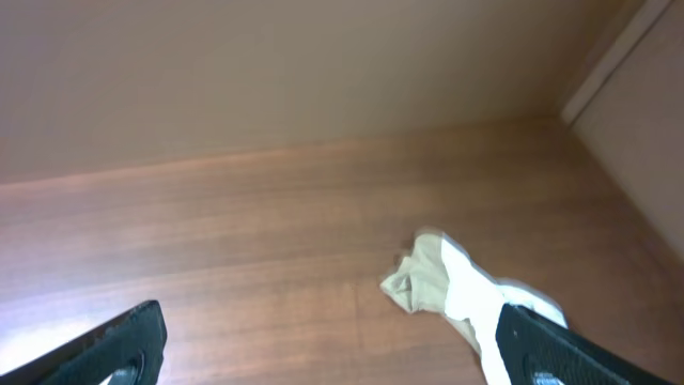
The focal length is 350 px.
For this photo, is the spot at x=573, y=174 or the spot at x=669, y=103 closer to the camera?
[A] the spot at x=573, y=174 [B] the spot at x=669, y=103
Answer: B
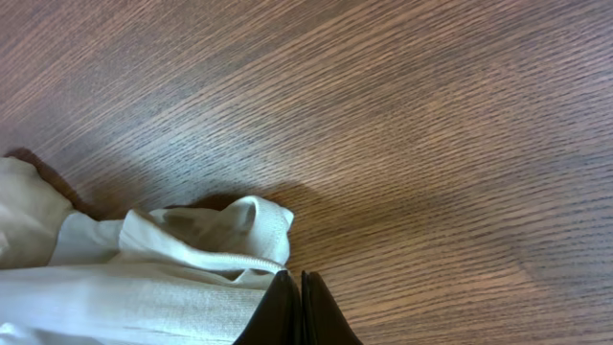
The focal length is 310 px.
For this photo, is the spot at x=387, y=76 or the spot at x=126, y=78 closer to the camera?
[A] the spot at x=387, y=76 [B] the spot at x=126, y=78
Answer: A
